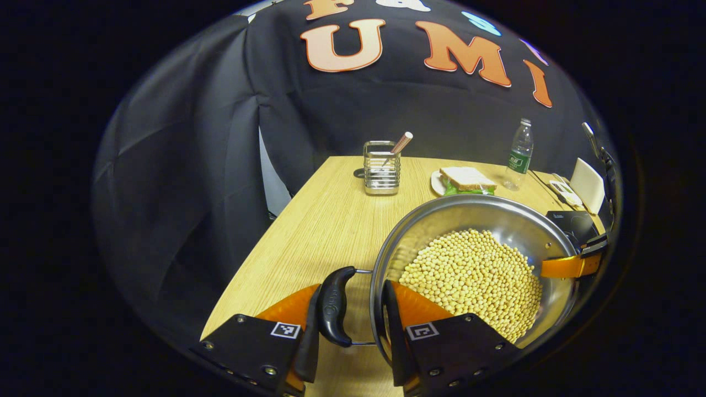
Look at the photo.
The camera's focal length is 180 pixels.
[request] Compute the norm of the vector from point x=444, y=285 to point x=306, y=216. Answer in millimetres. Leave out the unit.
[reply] 267
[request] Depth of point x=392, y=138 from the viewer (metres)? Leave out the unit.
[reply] 0.615
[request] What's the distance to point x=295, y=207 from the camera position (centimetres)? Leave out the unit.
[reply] 35.8
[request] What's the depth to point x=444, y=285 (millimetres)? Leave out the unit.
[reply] 161
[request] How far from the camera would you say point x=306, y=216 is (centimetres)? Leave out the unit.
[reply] 32.7
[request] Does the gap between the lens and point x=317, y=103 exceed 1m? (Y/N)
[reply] N
